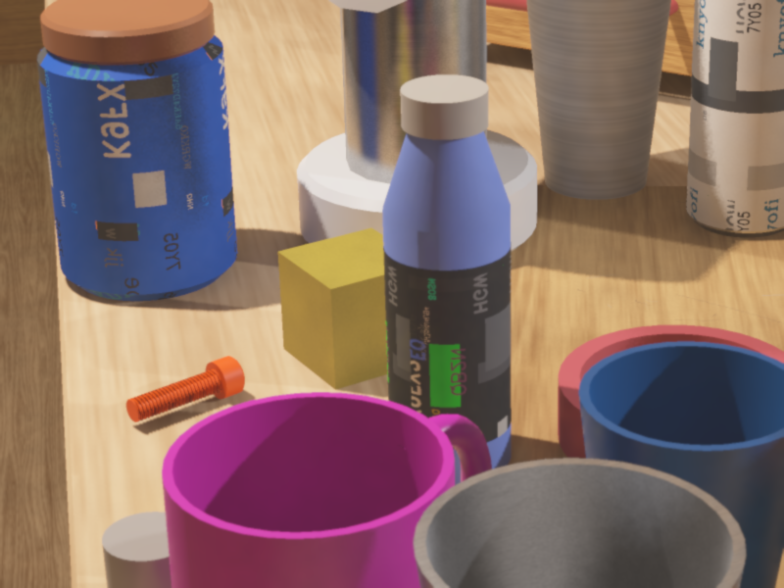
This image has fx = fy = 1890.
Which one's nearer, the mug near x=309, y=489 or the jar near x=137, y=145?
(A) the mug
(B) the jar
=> A
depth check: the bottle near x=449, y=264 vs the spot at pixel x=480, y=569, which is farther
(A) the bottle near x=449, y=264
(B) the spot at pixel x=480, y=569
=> A
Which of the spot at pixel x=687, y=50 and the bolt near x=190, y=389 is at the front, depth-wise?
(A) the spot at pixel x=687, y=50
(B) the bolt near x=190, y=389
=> B
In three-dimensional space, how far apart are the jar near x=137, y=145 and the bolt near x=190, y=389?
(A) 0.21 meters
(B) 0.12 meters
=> B
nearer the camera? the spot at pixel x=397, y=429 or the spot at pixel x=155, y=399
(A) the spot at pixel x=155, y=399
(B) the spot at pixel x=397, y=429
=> B
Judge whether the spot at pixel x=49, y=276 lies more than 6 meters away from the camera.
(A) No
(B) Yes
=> A
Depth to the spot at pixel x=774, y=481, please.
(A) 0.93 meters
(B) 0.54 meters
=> B
